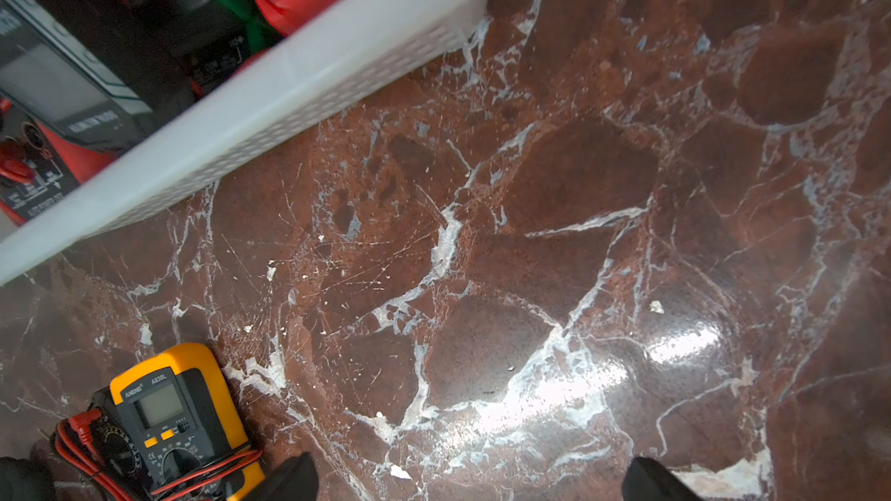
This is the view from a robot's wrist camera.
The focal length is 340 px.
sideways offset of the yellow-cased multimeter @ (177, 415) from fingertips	Left 8.5in.
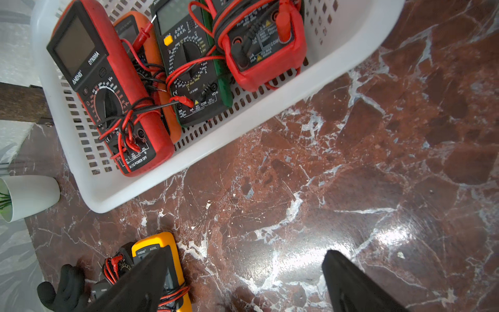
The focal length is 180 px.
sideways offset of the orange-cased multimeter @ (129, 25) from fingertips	Left 6.2in.
